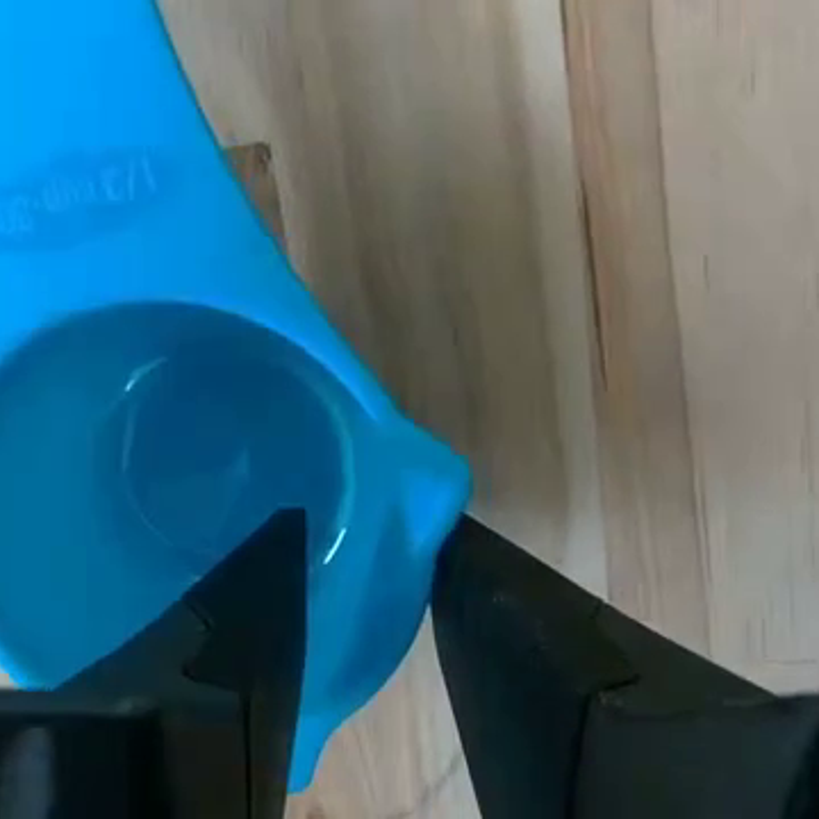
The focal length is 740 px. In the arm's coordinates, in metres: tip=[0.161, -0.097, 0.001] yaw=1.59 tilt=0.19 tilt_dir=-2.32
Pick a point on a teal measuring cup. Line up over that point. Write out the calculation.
Teal measuring cup: pixel (160, 408)
Where the gripper would land: (377, 544)
Error right in the image ≈ -0.038 m
Error up in the image ≈ 0.017 m
Image right, in the arm's axes = (cos(yaw), sin(yaw)) = (cos(1.59), sin(1.59)) = (-0.019, 1.000)
Image up, in the arm's axes = (-sin(yaw), cos(yaw)) = (-1.000, -0.019)
Move = error right · image right + error up · image up = -0.038 · (-0.019, 1.000) + 0.017 · (-1.000, -0.019) = (-0.016, -0.038) m
Target = tip + move = (0.161, -0.097) + (-0.016, -0.038) = (0.145, -0.135) m
Length of the move = √((-0.016)² + (-0.038)²) = 0.041 m
Lined up already (within 0.02 m)? 0.041 ≥ 0.02, so no
